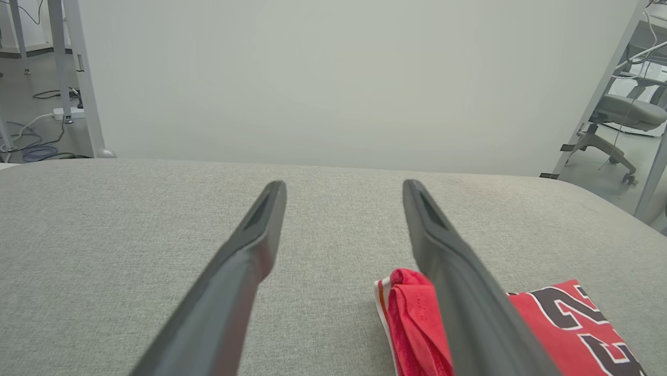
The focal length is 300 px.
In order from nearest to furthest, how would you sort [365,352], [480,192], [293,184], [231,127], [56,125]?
[365,352] → [293,184] → [480,192] → [231,127] → [56,125]

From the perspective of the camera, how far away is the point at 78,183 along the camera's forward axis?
36.2 centimetres

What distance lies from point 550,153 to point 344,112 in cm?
60.0

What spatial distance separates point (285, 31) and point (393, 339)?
58.0cm

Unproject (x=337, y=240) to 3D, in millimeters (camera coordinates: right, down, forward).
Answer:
(4, 57, 332)

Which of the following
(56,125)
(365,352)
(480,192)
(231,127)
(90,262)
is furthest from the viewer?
(56,125)

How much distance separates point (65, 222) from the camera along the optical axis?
298 millimetres

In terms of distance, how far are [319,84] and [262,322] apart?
527mm

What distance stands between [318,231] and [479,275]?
278mm

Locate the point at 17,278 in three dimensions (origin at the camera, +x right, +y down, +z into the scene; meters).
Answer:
(-0.263, 0.076, 0.237)

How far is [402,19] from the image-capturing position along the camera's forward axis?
1.934 ft

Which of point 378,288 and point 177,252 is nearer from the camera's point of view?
point 378,288

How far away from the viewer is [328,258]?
30.6 cm

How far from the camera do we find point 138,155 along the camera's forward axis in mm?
695

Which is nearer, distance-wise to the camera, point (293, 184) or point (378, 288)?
point (378, 288)

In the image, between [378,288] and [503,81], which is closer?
[378,288]

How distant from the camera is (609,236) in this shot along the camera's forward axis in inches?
17.41

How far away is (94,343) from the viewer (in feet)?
0.680

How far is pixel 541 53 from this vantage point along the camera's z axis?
0.654 meters

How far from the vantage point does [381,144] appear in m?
0.740

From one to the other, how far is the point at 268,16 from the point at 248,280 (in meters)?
0.616

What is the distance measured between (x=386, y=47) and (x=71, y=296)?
0.633 metres

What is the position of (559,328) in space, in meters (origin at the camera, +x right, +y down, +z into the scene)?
(0.187, 0.116, 0.244)
